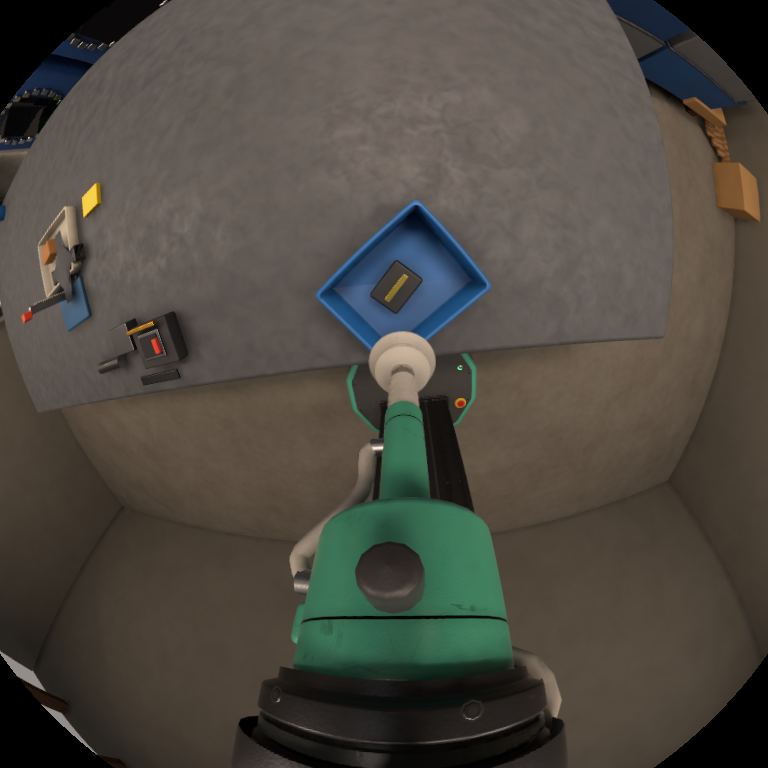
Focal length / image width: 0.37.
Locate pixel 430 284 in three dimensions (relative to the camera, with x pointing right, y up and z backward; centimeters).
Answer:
(8.4, 18.0, -48.5)

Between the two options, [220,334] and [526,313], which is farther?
[220,334]

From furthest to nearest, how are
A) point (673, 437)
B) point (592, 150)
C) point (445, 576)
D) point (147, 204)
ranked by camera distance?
point (673, 437) → point (147, 204) → point (592, 150) → point (445, 576)

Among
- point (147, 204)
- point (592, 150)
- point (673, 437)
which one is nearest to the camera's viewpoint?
point (592, 150)

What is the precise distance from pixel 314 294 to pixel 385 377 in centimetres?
39.2

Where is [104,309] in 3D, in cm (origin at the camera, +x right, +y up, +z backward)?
(-81.9, 21.8, -51.8)

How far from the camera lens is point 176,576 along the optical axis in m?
1.788

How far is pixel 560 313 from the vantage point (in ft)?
1.623

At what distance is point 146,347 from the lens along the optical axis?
20.10 inches

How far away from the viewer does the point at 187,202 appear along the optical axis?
40.9cm

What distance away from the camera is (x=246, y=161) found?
0.378m

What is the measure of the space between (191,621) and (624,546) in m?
3.764

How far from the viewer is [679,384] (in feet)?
4.346

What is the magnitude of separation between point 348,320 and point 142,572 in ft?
11.574

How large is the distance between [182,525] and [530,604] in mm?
3516

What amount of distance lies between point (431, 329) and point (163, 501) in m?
3.369

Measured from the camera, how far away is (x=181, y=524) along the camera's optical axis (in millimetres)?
2399

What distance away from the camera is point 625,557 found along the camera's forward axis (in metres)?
1.415

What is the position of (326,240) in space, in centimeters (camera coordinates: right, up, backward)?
(-10.4, 25.9, -45.9)

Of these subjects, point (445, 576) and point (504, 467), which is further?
point (504, 467)

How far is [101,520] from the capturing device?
6.903 feet

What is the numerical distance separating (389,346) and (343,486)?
1820mm

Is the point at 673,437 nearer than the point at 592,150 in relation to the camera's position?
No
